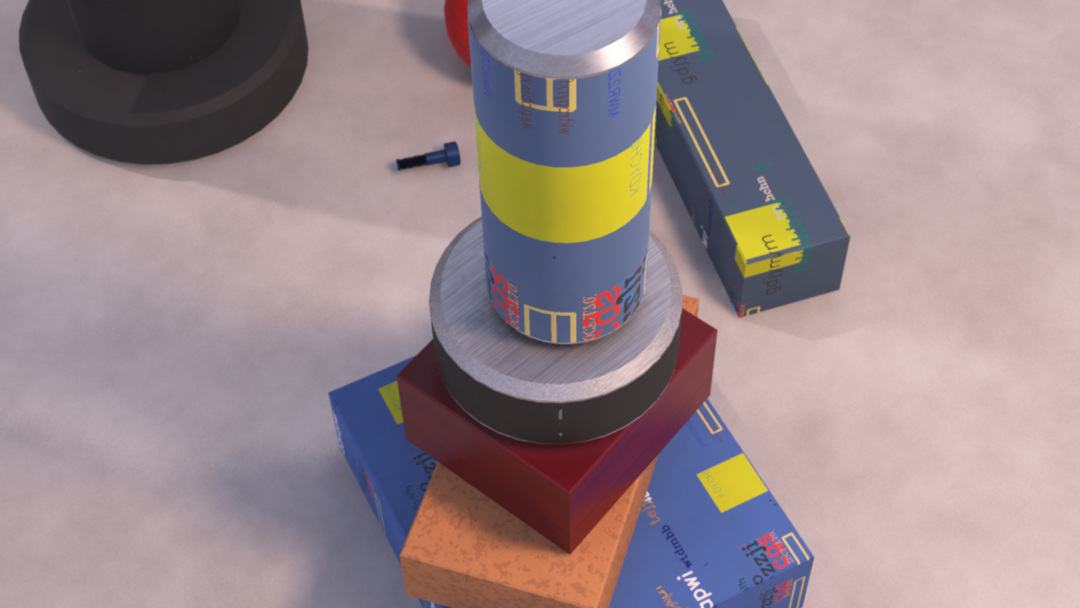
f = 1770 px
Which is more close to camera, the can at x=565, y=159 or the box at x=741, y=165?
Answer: the can
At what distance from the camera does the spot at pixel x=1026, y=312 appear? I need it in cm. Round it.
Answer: 77 centimeters
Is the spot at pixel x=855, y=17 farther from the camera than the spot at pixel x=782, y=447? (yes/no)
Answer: yes
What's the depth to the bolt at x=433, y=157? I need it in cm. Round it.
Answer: 82 centimeters
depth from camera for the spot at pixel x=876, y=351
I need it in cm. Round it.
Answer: 76 centimeters
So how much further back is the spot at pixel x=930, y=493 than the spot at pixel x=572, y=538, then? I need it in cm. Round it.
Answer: 11 centimeters
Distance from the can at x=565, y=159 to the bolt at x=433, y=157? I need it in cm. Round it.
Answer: 33 centimeters
